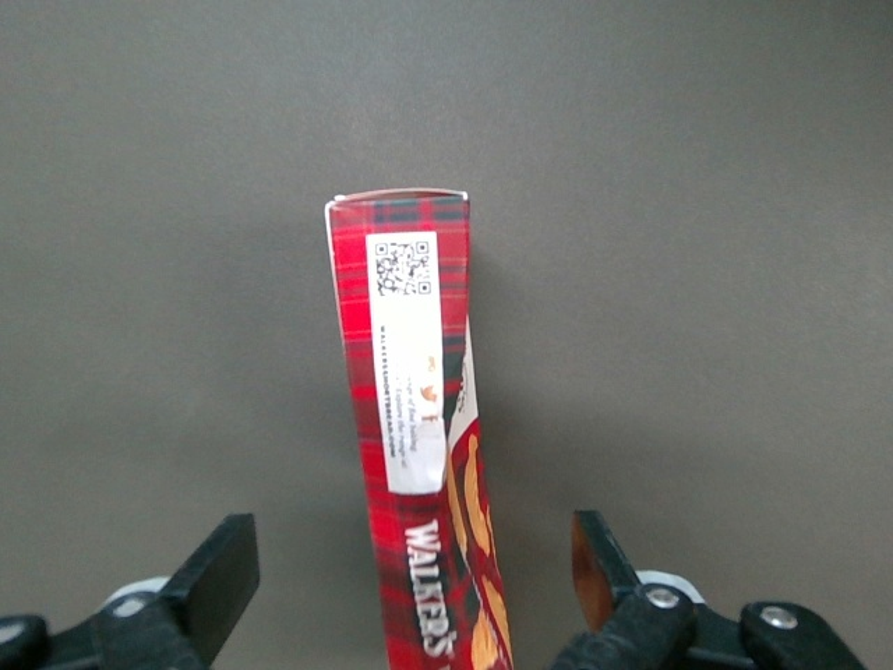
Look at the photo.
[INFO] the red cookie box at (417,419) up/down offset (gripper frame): up: 0.032 meters
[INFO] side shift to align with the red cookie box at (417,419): right: 0.003 meters
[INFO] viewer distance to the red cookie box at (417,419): 0.151 meters
